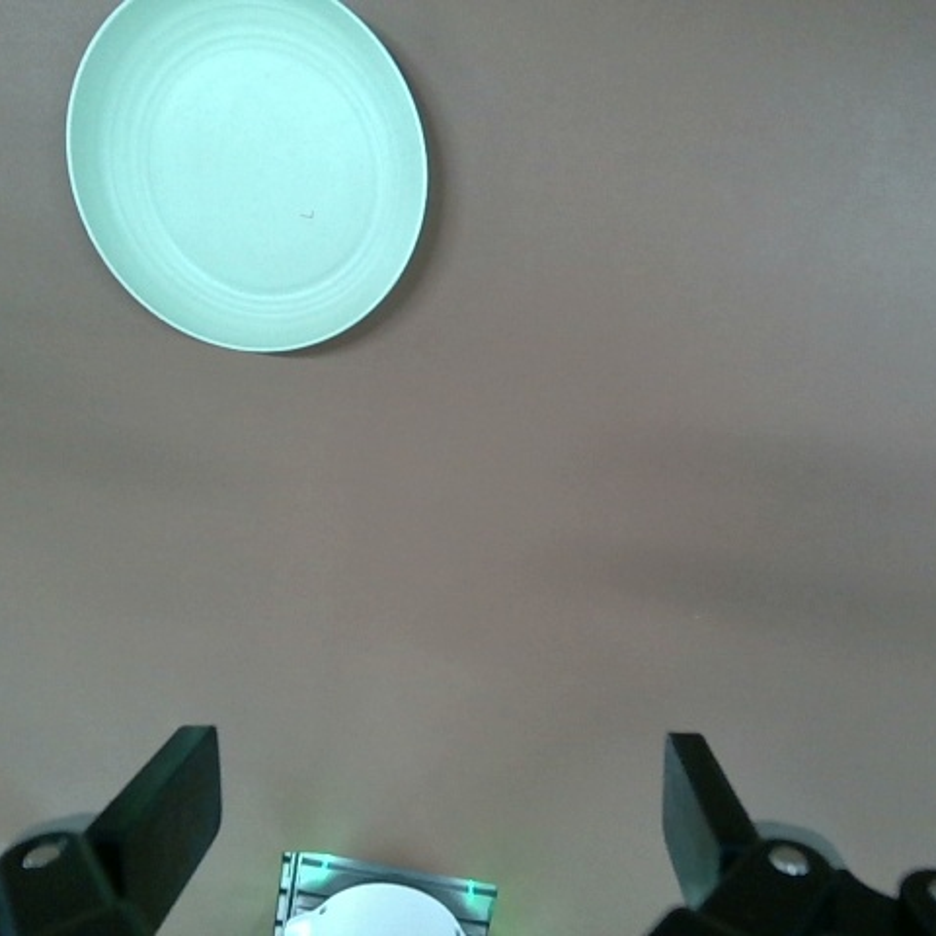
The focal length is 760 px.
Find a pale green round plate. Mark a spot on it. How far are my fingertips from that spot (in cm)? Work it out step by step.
Where the fingertips would meet: at (448, 745), depth ≈ 16.4 cm
Pale green round plate: at (248, 160), depth ≈ 48.7 cm
Forward = object depth - fingertip depth = 48.7 - 16.4 = 32.3 cm
Right of the fingertips ≈ -15.1 cm
Down from the fingertips ≈ -26.1 cm
Total distance = √(forward² + right² + down²) = √(32.3² + (-15.1)² + (-26.1)²) = 44.2 cm
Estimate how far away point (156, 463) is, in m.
0.558
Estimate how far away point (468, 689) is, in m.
0.612
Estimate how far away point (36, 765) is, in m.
0.649
